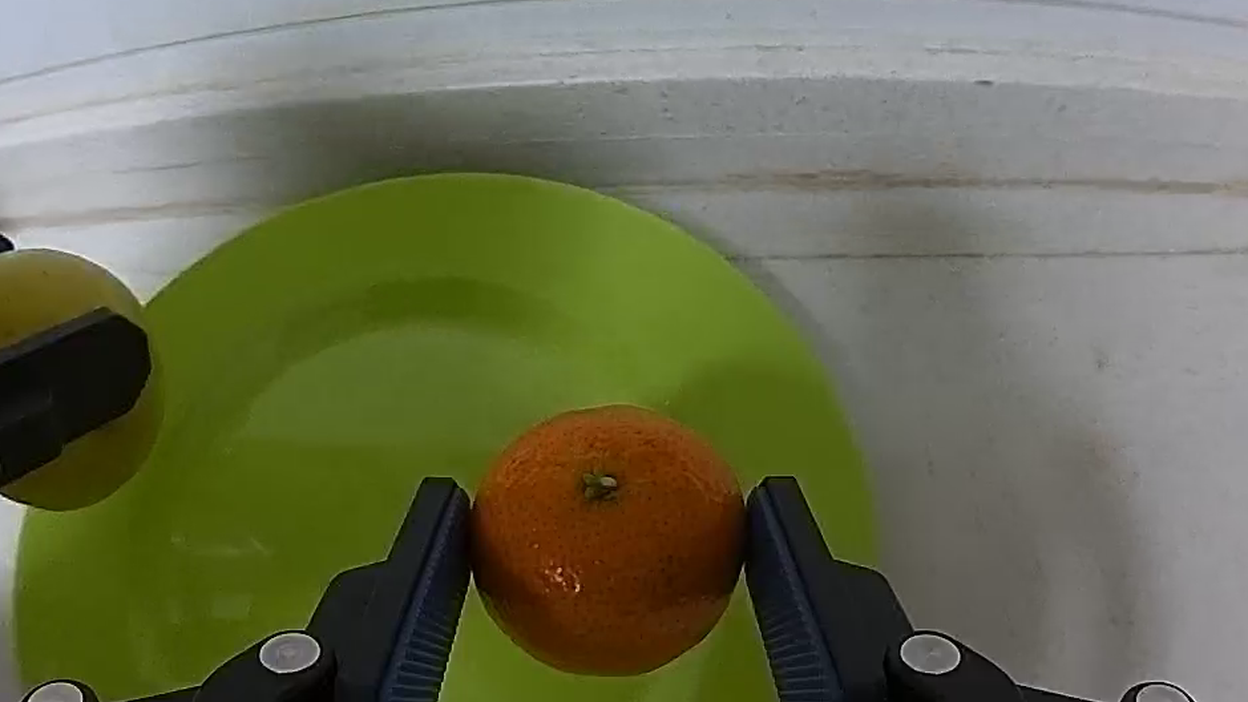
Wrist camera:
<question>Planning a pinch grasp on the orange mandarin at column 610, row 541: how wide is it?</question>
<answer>Approximately 0.038 m.</answer>
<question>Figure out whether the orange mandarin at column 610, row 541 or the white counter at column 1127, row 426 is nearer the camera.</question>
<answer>The orange mandarin.</answer>
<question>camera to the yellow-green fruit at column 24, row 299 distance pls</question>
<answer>Estimated at 0.118 m.</answer>
